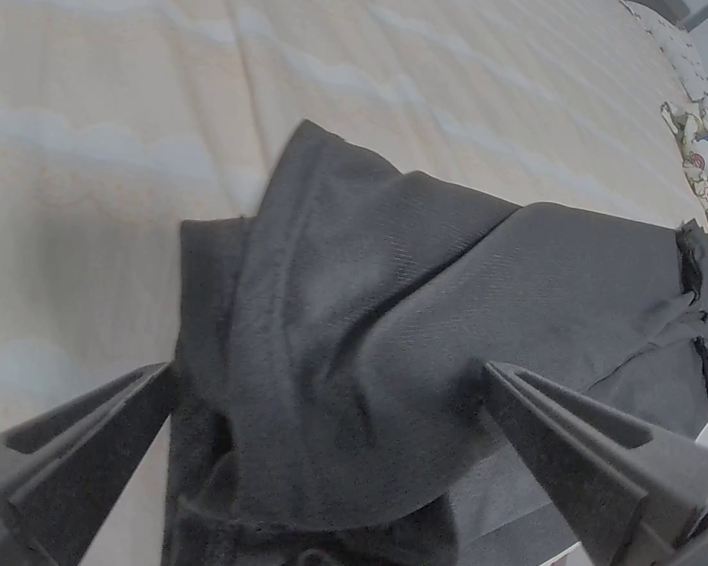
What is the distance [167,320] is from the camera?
92 millimetres

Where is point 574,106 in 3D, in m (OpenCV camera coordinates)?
(0.205, -0.148, 0.244)

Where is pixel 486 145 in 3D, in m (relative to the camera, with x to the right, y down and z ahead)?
(0.077, -0.075, 0.172)

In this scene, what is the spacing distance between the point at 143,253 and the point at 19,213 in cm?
4.6

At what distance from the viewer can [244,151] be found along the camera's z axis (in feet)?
0.366

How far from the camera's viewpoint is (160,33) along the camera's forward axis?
0.103m

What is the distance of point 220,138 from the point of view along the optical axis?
0.108 metres

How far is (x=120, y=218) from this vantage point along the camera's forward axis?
90 millimetres

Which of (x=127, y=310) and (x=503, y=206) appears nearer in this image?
(x=127, y=310)

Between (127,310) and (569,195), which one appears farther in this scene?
(569,195)

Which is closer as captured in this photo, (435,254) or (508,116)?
(435,254)

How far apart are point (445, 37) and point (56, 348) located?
0.260 metres

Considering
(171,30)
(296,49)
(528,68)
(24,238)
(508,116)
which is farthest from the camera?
(528,68)

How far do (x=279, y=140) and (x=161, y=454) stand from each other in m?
0.113

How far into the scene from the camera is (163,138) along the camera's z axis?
0.325ft

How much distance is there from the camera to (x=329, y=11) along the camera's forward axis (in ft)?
0.473

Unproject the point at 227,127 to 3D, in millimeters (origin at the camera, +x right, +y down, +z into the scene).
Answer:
(-48, -57, 111)

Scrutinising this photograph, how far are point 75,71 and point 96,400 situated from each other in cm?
12.2

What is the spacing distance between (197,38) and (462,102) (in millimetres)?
148

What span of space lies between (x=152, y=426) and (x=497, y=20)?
35.8cm

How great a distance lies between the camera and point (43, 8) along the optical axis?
79mm

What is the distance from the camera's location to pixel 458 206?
13.4 cm

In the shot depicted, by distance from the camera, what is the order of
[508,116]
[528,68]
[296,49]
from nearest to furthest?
[296,49], [508,116], [528,68]
